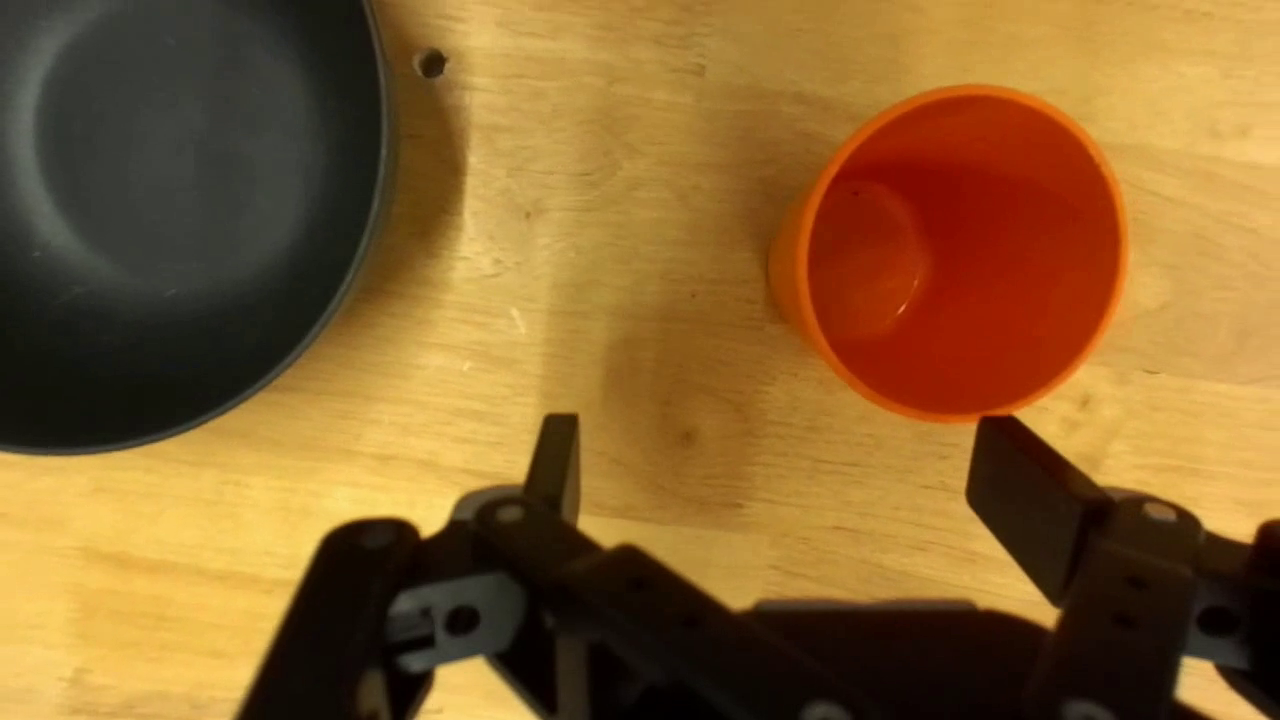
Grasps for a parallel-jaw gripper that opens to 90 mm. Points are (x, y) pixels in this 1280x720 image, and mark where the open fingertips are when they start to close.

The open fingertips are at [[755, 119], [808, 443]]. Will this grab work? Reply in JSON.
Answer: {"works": false, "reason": "slips"}

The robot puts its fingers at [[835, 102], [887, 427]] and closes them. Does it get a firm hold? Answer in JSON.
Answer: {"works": true}

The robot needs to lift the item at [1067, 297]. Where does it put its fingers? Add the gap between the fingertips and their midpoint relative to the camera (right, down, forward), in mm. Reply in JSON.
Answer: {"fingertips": [[911, 83], [978, 405]], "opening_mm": 90, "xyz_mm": [83, -31, 200]}

